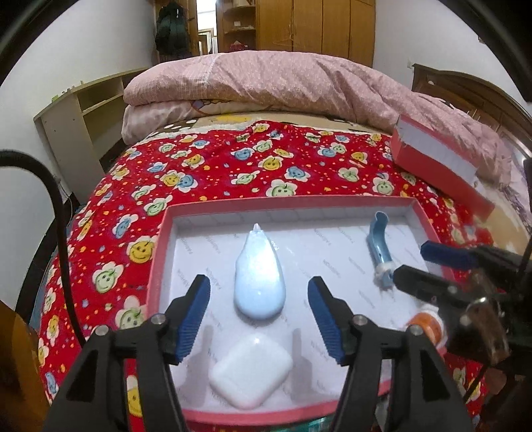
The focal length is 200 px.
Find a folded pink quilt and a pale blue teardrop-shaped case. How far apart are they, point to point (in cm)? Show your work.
Folded pink quilt: at (266, 76), depth: about 49.8 cm
Pale blue teardrop-shaped case: at (256, 263), depth: about 16.6 cm
Gap in the image plane: about 48.9 cm
Depth gap = 49.8 - 16.6 = 33.2 cm
Distance = sqrt(gap in the image plane^2 + depth gap^2) = sqrt(48.9^2 + 33.2^2) = 59.1 cm
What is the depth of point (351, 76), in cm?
49.5
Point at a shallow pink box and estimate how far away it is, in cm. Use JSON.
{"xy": [289, 201], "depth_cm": 18.8}
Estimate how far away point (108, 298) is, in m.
0.148
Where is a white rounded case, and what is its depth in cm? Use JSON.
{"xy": [251, 372], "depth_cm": 11.0}
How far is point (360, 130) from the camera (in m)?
0.496
